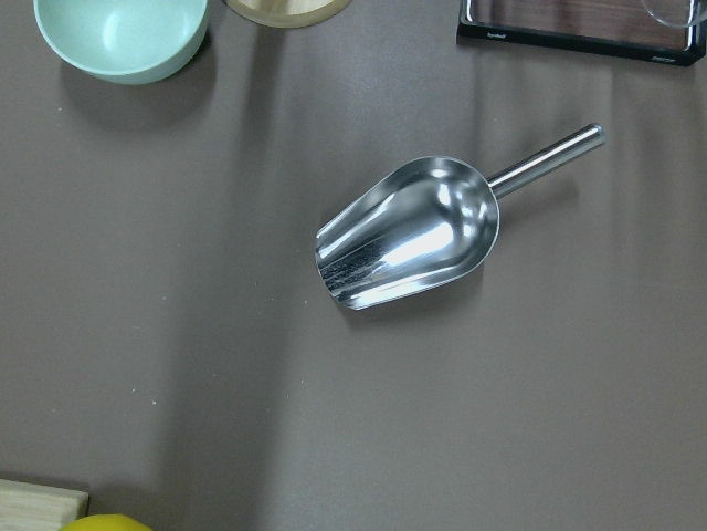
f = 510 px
The estimated distance from the surface at <33, 68> to the surface at <198, 53> is 14 cm.
The range from the camera to the surface at <278, 476> is 40 cm.
Measured from the camera, the surface at <263, 500> is 40 cm away.
In camera coordinates, the surface at <198, 53> has a depth of 45 cm.
The surface at <299, 505> has a depth from the camera of 40 cm.
Along the camera's viewing axis, the surface at <33, 68> is 44 cm out.
As far as I can tell, the surface at <671, 300> is 42 cm from the camera.
The surface at <278, 476> and the surface at <633, 52> are 46 cm apart.
